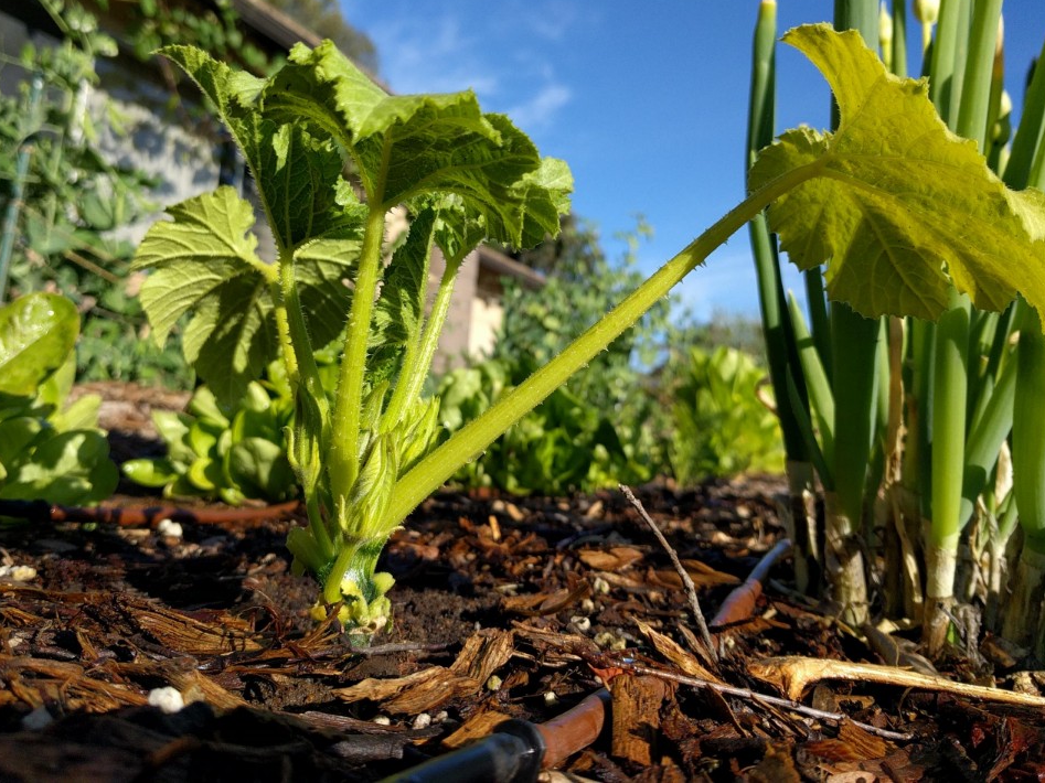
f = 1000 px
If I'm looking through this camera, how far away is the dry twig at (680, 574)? Approximately 427 millimeters
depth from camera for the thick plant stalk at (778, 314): Approximately 506 millimeters
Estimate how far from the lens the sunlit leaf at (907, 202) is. Approximately 380 millimeters
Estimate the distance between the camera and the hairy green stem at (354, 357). Approximately 375 millimeters
